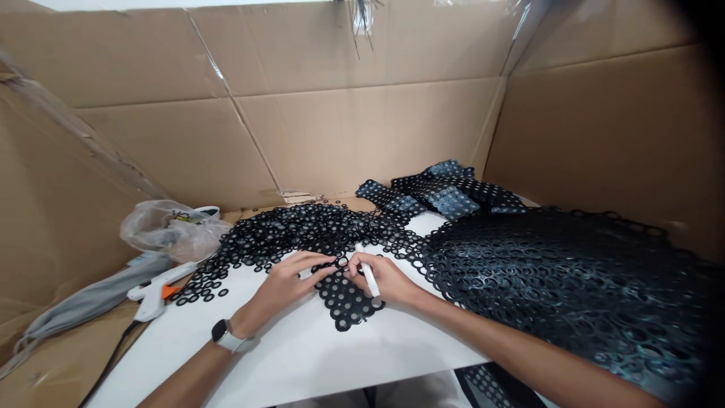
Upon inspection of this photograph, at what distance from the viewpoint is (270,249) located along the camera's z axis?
1.566 feet

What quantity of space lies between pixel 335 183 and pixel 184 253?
19.68 inches

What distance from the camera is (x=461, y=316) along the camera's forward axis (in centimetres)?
25.6

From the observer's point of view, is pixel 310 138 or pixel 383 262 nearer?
pixel 383 262

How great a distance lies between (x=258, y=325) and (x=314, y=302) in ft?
0.32

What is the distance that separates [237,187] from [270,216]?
0.706ft

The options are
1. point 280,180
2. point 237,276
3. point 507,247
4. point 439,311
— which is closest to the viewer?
point 439,311

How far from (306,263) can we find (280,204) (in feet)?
1.42

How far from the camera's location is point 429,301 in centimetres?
27.0

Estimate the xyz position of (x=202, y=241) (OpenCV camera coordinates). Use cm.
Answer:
(-37.9, 13.2, 45.3)

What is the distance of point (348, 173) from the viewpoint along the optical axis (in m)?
0.65

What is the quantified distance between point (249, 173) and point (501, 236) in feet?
2.41

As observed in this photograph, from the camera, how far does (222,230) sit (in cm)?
54.0

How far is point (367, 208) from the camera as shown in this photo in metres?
0.62

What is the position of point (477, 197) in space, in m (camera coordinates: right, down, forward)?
(0.345, -0.011, 0.510)

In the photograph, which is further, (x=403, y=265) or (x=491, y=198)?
(x=491, y=198)

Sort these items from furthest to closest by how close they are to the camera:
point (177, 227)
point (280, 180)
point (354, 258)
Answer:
point (280, 180) > point (177, 227) > point (354, 258)

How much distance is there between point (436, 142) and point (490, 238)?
0.43 metres

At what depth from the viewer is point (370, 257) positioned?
0.32 meters

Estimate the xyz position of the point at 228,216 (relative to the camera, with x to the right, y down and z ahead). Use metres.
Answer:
(-0.452, 0.073, 0.649)

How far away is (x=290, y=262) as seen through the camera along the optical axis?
0.31 metres

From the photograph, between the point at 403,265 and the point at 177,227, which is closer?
the point at 403,265

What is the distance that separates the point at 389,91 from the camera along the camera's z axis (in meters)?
0.49
